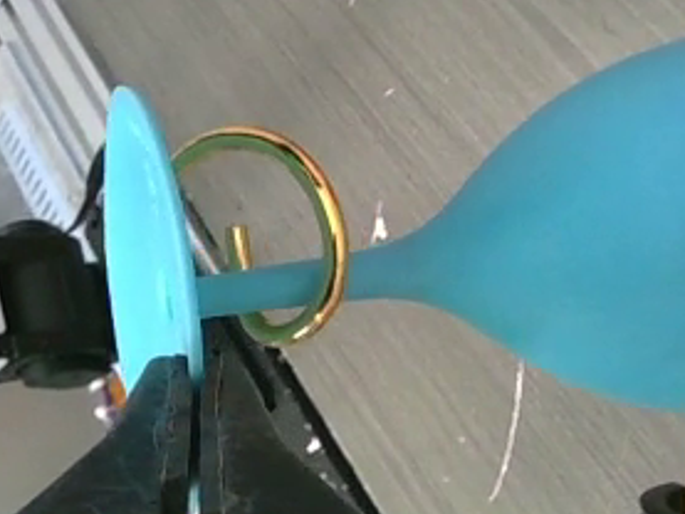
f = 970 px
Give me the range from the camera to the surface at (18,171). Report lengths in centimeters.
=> Roughly 73.8 cm.
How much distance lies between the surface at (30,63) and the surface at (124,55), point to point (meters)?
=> ~0.119 m
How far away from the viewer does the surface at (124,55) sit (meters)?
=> It's about 0.647 m away.
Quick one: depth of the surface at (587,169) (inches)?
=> It's roughly 7.1 in from the lens.
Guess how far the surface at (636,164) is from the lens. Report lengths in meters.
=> That's 0.178 m.
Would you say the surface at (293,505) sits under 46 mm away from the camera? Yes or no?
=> no
